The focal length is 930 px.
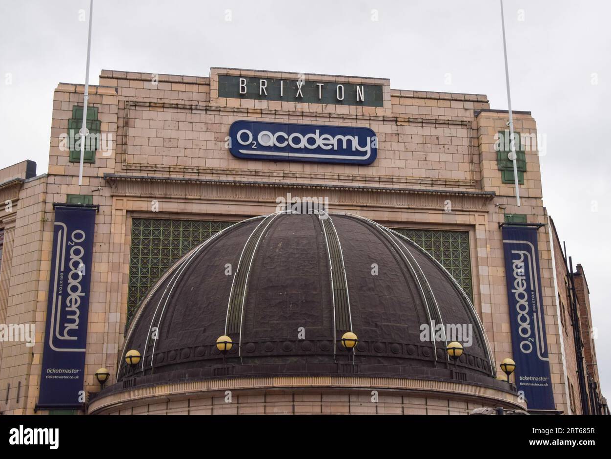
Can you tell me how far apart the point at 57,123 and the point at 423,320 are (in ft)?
67.7

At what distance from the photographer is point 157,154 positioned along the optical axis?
43.5 metres

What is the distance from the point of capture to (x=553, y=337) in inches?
1663

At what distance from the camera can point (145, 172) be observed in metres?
43.1

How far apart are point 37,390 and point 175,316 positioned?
9.08m

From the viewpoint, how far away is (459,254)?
1724 inches

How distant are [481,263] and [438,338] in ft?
40.2

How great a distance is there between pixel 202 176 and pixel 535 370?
17473 millimetres

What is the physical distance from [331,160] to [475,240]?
7823mm

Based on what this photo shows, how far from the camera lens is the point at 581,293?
79.0 meters

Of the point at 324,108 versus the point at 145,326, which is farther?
the point at 324,108

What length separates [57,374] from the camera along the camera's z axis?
38.5 meters

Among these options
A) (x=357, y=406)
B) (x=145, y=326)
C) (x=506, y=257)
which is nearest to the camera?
(x=357, y=406)

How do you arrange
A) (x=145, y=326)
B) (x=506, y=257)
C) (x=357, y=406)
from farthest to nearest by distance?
(x=506, y=257) > (x=145, y=326) > (x=357, y=406)

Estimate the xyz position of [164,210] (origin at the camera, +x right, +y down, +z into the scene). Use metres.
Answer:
(-6.46, -0.85, 42.54)

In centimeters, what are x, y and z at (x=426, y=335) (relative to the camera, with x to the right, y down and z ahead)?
(414, 360, 3170)

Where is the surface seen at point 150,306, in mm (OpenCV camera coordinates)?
(-6065, 3009, 36197)

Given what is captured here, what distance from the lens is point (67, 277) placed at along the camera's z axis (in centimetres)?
4043

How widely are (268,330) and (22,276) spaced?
15.3 metres

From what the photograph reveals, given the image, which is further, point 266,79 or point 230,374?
point 266,79

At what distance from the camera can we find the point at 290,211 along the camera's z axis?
129 feet

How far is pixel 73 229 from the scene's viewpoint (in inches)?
1623

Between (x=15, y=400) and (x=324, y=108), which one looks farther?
(x=324, y=108)
